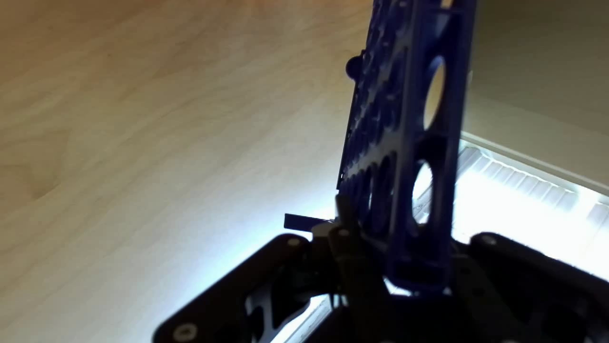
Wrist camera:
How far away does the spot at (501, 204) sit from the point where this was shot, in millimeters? 643 mm
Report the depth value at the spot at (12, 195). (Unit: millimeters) 249 mm
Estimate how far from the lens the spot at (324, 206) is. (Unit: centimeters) 55 cm
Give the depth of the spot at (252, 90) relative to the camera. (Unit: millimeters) 368 mm
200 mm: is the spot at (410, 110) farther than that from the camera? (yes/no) No
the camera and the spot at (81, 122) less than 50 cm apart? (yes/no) Yes
